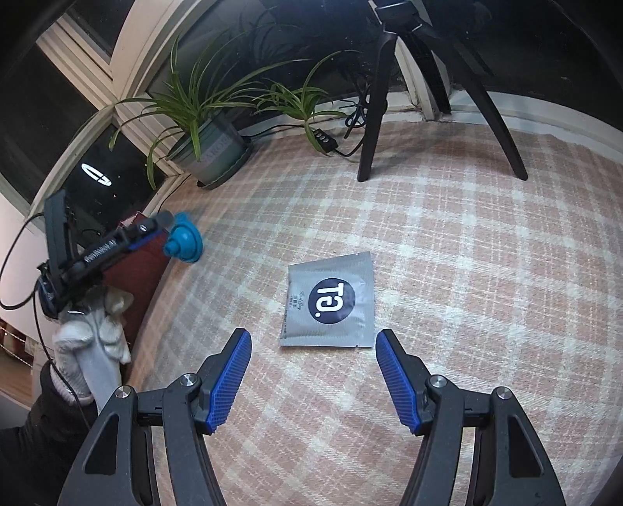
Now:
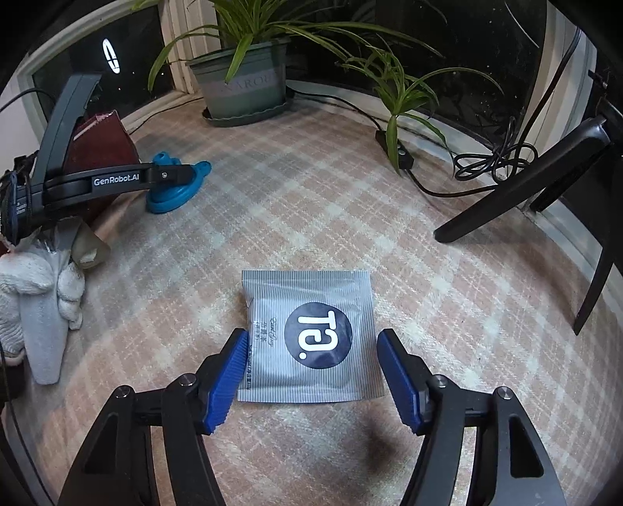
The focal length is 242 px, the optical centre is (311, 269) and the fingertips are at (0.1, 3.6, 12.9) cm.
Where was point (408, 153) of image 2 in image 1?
[331, 137]
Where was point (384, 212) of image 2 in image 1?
[323, 185]
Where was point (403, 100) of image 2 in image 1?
[304, 107]
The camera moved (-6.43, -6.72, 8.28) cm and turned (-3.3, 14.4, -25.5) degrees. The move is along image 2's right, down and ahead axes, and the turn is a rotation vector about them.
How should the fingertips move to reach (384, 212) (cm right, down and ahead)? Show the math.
Match in image 1: (323, 185)
Lens distortion: small
Without the rotation = (323, 185) rotated by (3.3, -14.4, 25.5) degrees = (303, 170)
Parallax in x = 303 - 384 = -81 px
Pixels from centre = 303 - 311 = -8 px
Depth = (focal length × move right - pixels from centre × move ahead) / parallax = (242 × (-6.43) - (-8) × 8.28) / (-81) = (-1556.06 - (-66.24)) / (-81) = -1489.82 / (-81) = 18.4 cm
Right of the camera ≈ 5.9 cm
Down from the camera ≈ -4.6 cm
Offset = (right, down, depth) - fingertips = (5.9, -4.6, 18.4) - (0.1, 3.6, 12.9) = (5.8, -8.2, 5.5) cm
If I closed now, would that point be between the fingertips? no
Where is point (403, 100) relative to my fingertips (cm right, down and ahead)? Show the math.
Match in image 1: (304, 107)
Lens distortion: too large to triangulate
Depth by eye ≈ 17.5 cm
Right of the camera ≈ 8.7 cm
Down from the camera ≈ -16.1 cm
Offset = (right, down, depth) - fingertips = (8.7, -16.1, 17.5) - (0.1, 3.6, 12.9) = (8.6, -19.7, 4.6) cm
If I closed now, would that point be between the fingertips? no
